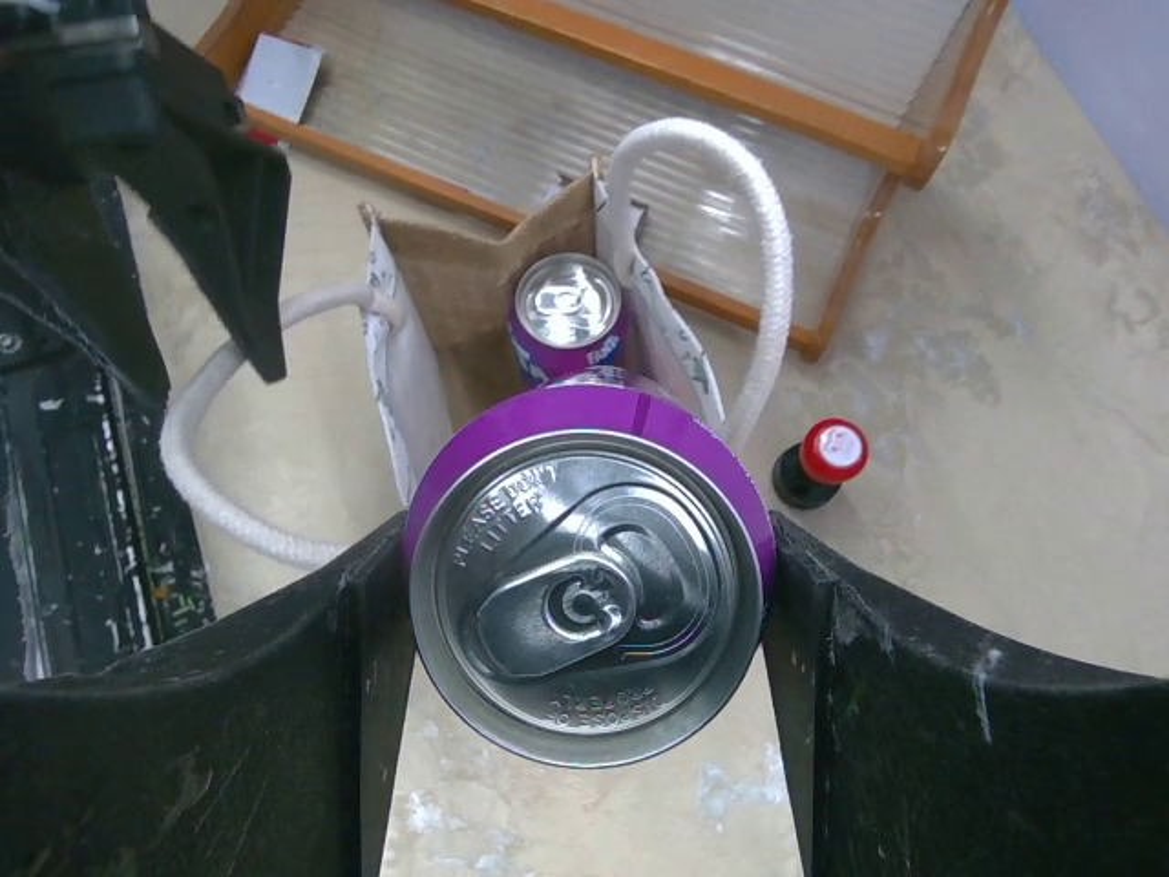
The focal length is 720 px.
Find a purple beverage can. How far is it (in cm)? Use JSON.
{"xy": [590, 539], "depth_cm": 10.9}
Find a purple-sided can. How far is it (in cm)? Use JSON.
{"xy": [570, 320], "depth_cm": 36.6}
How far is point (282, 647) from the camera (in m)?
0.081
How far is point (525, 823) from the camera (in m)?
0.403
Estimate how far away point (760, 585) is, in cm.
11.2
